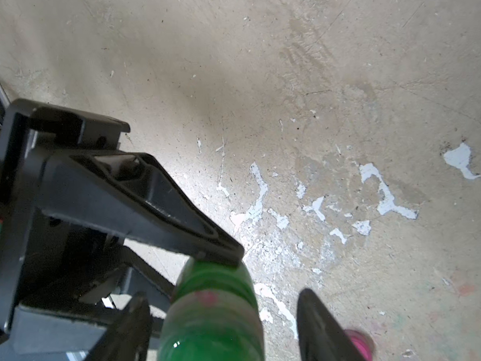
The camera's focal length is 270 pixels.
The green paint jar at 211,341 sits eight centimetres from the camera.
